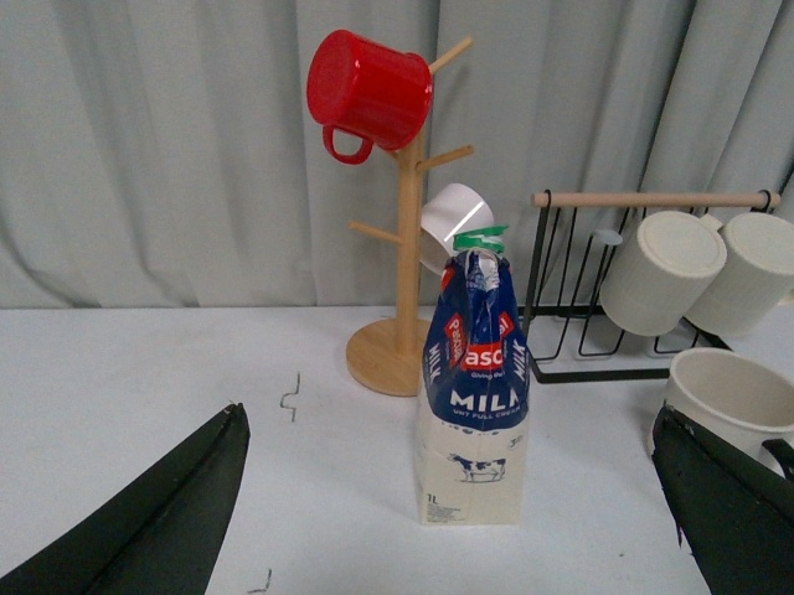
1. Determine the 3D coordinates of the cup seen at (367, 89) in the camera frame, defined as x right, y up, z forward, and express them in centimeters.
(-2.0, 14.8, 33.9)
